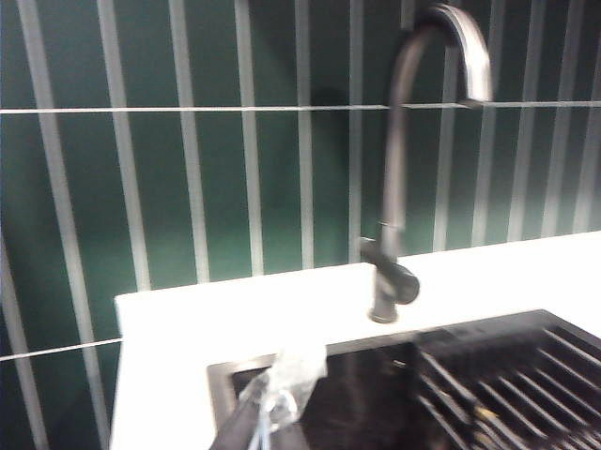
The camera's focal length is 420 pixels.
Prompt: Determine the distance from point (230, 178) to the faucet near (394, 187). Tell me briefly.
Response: I'd say 21.7 centimetres.

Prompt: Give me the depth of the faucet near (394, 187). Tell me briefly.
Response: It's 55.5 centimetres away.

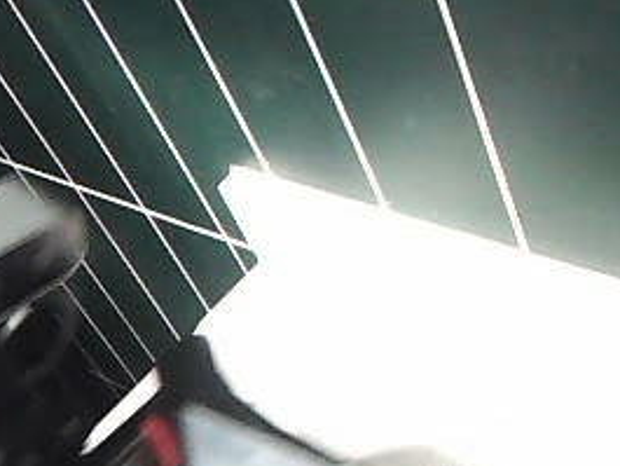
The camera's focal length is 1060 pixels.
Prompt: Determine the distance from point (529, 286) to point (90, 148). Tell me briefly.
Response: I'd say 33.3 centimetres.

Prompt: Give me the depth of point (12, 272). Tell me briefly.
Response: It's 28.7 centimetres away.

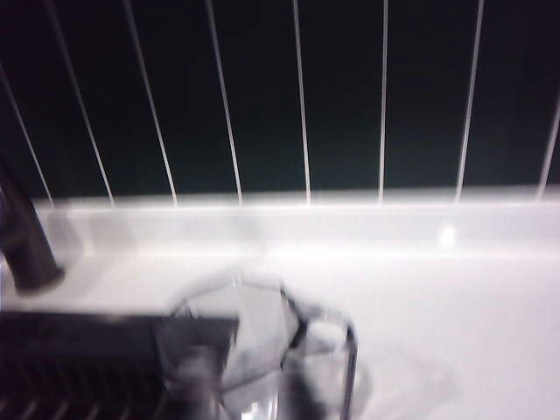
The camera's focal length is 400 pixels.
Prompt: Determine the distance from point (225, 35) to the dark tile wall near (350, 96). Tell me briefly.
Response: I'd say 12.9 centimetres.

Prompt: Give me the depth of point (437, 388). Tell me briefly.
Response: It's 28.4 centimetres away.

